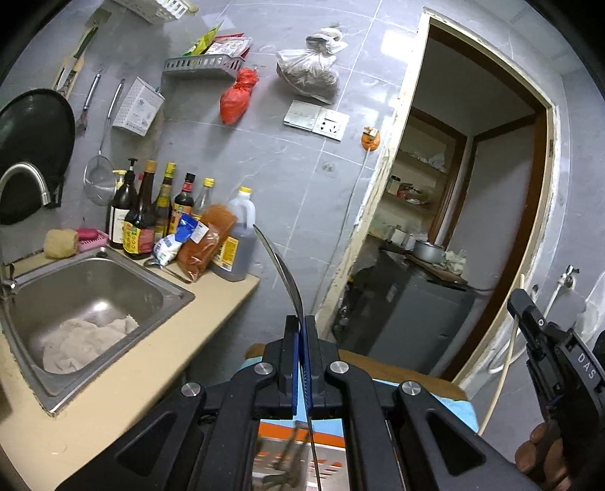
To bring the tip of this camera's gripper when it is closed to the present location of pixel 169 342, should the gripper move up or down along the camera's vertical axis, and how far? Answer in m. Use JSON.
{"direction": "down", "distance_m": 0.101}

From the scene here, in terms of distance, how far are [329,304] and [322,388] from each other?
0.663 metres

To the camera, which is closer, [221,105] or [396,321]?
[221,105]

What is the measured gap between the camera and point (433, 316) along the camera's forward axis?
3.437ft

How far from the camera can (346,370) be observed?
79 millimetres

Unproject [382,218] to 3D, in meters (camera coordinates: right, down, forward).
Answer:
(0.721, -0.388, 1.914)

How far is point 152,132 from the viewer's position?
0.570m

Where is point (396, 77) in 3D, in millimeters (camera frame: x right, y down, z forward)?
(298, -569, 494)

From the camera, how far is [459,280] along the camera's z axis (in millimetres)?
1107

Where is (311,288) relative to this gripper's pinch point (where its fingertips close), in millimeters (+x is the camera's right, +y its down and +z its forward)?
(37, 44, 574)

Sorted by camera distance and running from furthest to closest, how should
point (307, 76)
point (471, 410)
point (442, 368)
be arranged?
point (442, 368), point (307, 76), point (471, 410)

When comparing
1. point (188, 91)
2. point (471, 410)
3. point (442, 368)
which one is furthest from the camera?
point (442, 368)

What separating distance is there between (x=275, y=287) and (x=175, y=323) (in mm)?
369

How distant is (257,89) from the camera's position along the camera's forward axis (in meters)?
0.561

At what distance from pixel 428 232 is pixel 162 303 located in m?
1.959

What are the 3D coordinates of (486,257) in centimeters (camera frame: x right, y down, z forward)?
(110.2, -3.3, 104.1)

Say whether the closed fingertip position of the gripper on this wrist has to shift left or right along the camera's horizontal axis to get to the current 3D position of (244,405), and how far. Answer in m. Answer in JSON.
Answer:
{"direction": "left", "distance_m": 0.017}

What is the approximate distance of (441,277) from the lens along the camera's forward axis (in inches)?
42.39

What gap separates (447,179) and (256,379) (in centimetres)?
214.0

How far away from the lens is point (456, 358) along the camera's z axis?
824 mm

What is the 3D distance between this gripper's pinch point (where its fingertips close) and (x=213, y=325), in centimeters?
35.7

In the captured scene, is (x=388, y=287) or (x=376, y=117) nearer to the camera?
(x=376, y=117)

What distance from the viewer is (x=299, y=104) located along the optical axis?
0.554m

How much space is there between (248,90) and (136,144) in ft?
1.293

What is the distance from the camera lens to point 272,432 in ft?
0.803

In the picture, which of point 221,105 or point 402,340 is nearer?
point 221,105

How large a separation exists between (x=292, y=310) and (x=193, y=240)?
36.9 centimetres
